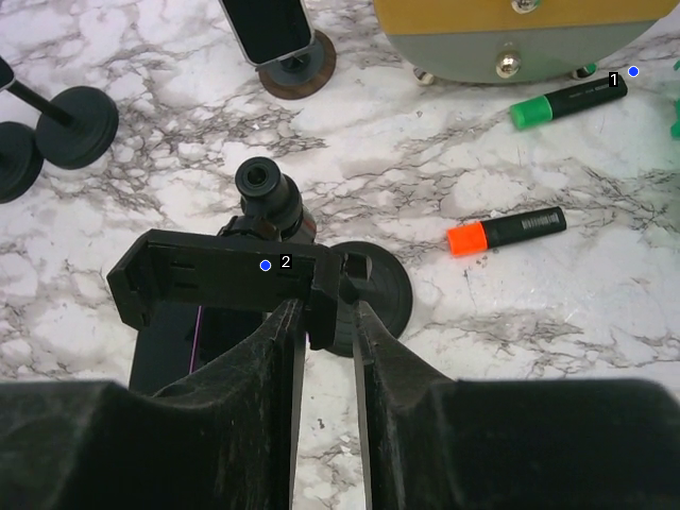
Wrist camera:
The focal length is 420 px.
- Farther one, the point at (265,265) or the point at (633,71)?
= point at (633,71)
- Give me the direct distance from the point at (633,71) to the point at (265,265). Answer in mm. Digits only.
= 448
